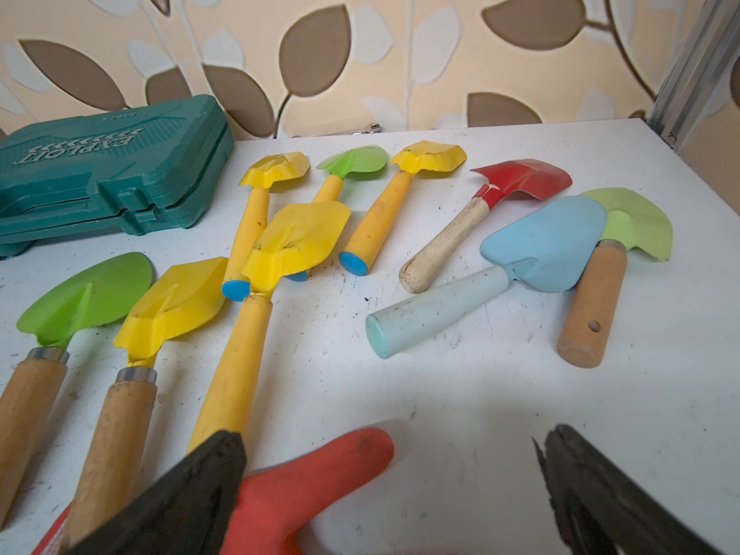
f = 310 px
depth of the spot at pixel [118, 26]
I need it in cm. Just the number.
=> 38.5
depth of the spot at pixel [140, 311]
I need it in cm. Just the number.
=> 21.2
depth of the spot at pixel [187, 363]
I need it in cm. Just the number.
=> 21.5
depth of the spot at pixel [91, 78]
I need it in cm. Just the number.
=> 43.2
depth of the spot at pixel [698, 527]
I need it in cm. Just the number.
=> 12.5
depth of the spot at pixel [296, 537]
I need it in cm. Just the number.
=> 14.6
